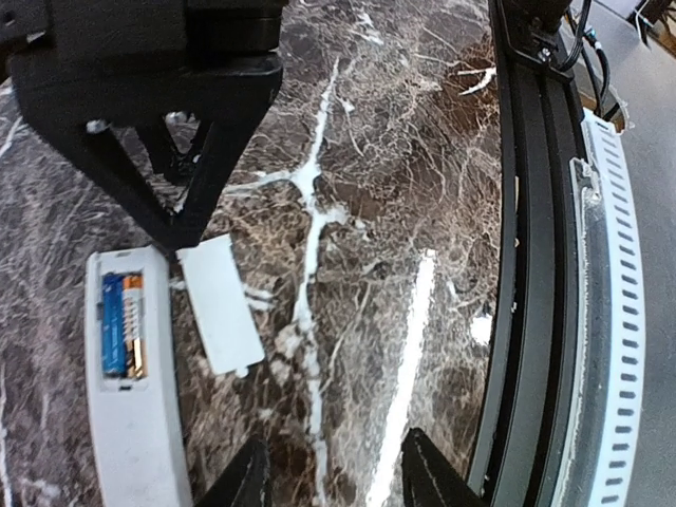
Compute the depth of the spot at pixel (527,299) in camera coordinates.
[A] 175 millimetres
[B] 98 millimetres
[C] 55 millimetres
A
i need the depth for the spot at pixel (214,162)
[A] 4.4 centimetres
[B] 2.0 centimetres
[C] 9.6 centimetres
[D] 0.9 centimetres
C
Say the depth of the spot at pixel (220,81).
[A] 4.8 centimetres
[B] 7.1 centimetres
B
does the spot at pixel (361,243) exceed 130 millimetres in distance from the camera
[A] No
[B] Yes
B
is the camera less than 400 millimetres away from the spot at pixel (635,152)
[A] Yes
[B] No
A
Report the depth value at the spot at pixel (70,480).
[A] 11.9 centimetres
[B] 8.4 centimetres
A
